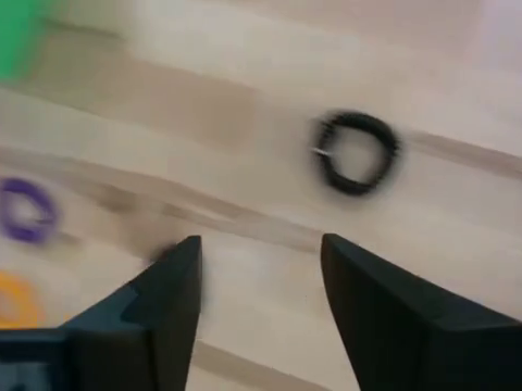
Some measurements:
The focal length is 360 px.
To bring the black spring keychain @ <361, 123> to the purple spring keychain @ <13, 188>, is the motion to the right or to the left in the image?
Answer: left
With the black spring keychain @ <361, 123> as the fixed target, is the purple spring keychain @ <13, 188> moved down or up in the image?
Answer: up
